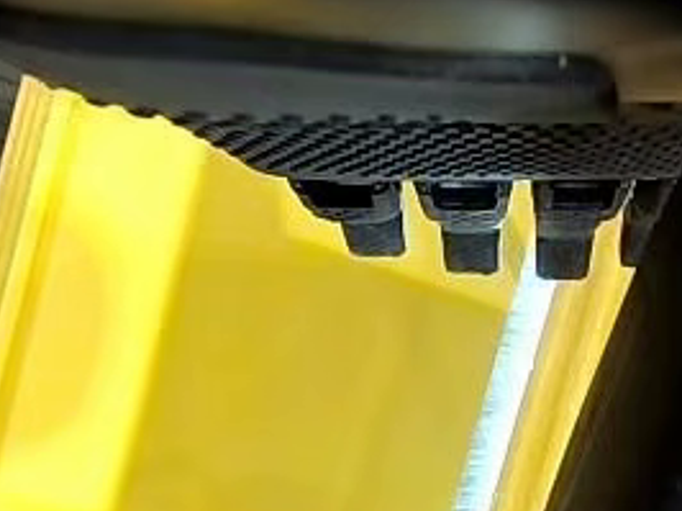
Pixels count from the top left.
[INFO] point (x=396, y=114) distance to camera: 7.1 centimetres
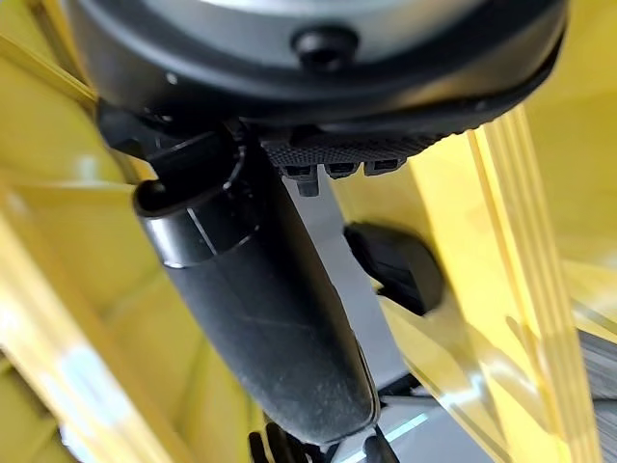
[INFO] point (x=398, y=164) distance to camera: 10.7 centimetres
